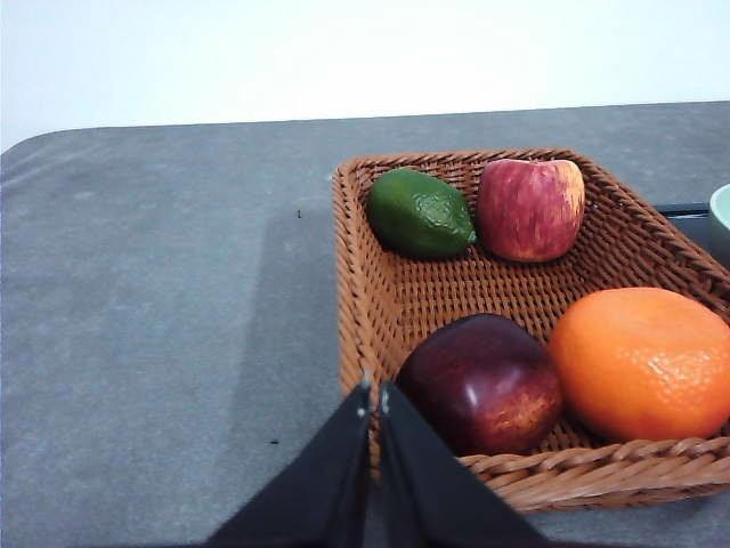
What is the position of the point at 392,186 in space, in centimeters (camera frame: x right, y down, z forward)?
(0.9, -6.1, 36.1)

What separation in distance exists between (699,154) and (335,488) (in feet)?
2.074

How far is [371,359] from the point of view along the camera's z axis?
20.9cm

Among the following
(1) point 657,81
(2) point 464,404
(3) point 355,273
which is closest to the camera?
(2) point 464,404

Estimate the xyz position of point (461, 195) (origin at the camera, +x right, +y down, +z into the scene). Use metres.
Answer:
(0.057, -0.054, 0.362)

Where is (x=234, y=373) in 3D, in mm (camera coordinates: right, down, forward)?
(-84, 58, 298)

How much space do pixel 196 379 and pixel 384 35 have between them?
52.2cm

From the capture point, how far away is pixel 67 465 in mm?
248

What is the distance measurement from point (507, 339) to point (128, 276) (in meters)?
0.296

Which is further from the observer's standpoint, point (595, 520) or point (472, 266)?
point (472, 266)

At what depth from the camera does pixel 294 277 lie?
0.381m

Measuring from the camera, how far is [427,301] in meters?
0.334

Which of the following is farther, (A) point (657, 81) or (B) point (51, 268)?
(A) point (657, 81)

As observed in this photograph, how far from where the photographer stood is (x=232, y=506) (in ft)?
0.751

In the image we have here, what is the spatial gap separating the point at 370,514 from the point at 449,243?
183 millimetres

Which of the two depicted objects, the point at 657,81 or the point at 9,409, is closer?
the point at 9,409

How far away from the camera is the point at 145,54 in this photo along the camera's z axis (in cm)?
64.1

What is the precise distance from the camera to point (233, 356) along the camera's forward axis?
31.1cm

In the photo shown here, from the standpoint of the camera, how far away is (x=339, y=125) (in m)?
0.687

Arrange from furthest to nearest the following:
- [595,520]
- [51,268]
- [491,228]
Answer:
[51,268] > [491,228] > [595,520]

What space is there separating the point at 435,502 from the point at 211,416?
22.2 cm

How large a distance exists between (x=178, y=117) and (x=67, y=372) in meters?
0.473

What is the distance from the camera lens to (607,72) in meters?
0.711
